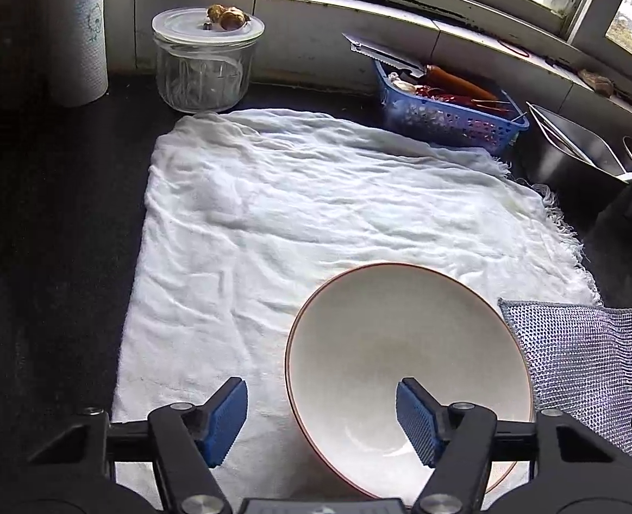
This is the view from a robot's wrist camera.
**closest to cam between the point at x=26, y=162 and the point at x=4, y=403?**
The point at x=4, y=403 is nearer the lens.

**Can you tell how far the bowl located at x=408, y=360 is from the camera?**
I'd say 202 millimetres.

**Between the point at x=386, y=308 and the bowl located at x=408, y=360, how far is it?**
Around 32 millimetres.

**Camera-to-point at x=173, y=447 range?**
The depth is 77 millimetres.

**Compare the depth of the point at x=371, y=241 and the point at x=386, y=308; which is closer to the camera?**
The point at x=386, y=308 is closer to the camera.

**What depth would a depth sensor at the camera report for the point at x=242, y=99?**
Looks like 390 millimetres.

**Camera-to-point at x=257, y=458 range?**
Around 181 millimetres.

